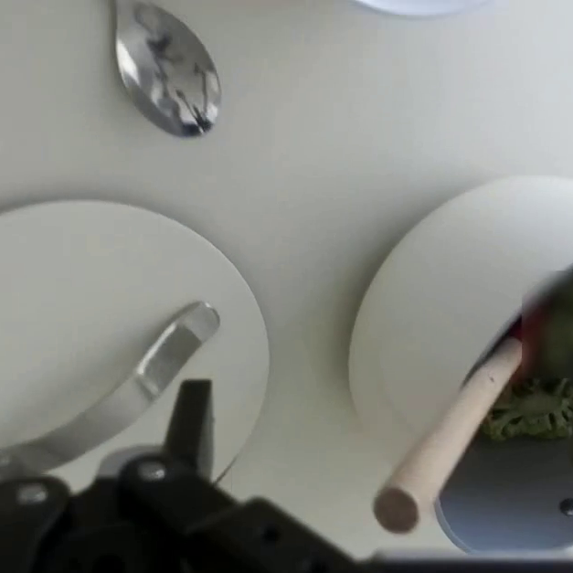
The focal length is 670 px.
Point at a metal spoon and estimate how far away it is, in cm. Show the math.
Pixel: (164, 60)
Opposite edges: (125, 83), (202, 45)
Apparent size = √((202 − 125)² + (83 − 45)²) = 86 px
Actual size ≈ 3.8 cm
Distance = focal length × actual size / apparent size = 670 × 3.8 / 86 = 29.6 cm
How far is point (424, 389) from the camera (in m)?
0.318
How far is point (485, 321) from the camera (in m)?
0.297
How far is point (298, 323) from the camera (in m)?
0.397
